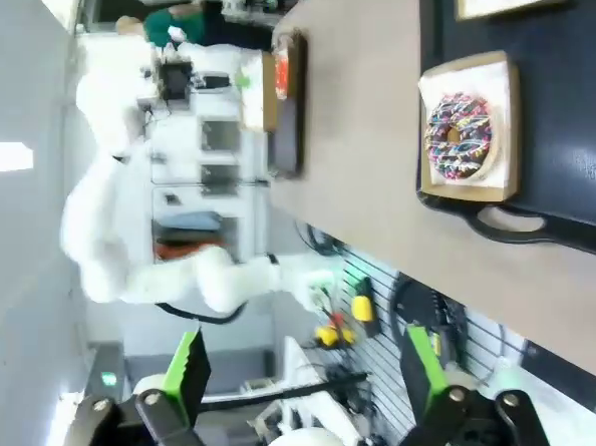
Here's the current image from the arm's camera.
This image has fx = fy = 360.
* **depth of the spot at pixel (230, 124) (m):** 4.15
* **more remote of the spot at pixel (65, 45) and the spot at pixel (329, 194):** spot at pixel (65, 45)
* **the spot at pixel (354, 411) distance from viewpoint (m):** 0.88
